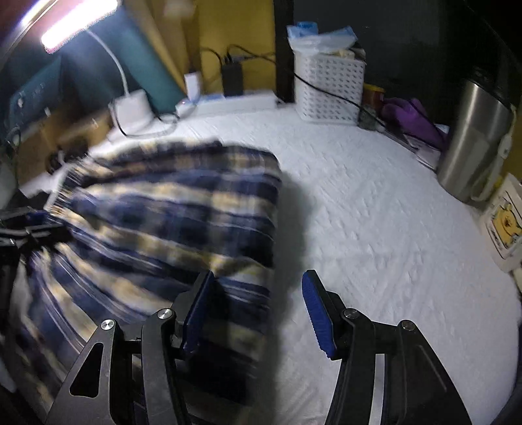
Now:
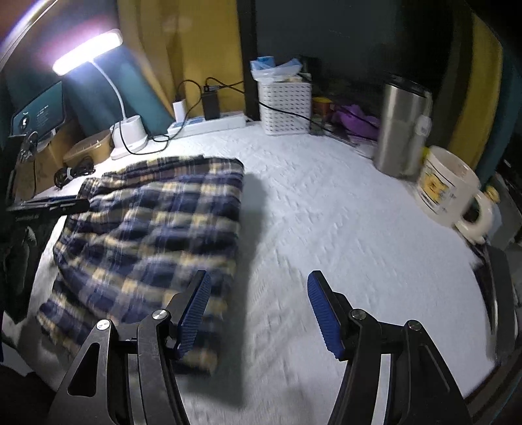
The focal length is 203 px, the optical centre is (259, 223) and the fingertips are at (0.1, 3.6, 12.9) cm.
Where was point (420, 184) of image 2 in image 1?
[492, 219]
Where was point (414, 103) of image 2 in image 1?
[497, 113]
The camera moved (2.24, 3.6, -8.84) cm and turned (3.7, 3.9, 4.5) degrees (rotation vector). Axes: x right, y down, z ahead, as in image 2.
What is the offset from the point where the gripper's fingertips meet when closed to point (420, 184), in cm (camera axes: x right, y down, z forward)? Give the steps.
Match in image 1: (492, 219)
Lens distortion: too large to triangulate
Depth by eye ≈ 20.7 cm
Right of the camera ≈ 21.9 cm
Down from the camera ≈ -5.2 cm
From the fingertips = (right, down, depth) - fingertips = (21.9, -5.2, 20.7) - (0.1, 3.6, 12.9) = (21.8, -8.8, 7.8) cm
Between the fingers? no
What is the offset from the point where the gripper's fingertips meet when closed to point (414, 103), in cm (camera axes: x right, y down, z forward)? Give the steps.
Match in image 1: (497, 113)
Lens distortion: too large to triangulate
Depth by eye ≈ 16.0 cm
Right of the camera ≈ 19.1 cm
Down from the camera ≈ -14.7 cm
From the fingertips = (right, down, depth) - fingertips = (19.1, -14.7, 16.0) - (0.1, 3.6, 12.9) = (19.0, -18.3, 3.1) cm
Between the fingers? no
